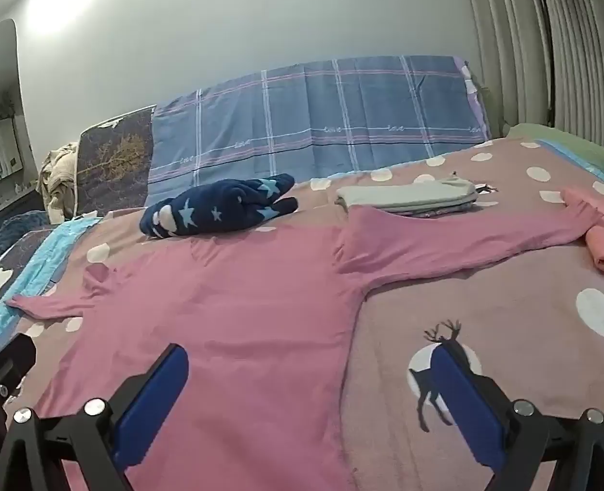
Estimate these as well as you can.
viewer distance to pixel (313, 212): 0.566 meters
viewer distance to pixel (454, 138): 1.049 meters
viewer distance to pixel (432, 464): 0.146 meters
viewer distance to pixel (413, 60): 1.083 meters
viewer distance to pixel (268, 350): 0.270 meters
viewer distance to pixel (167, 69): 1.161 meters
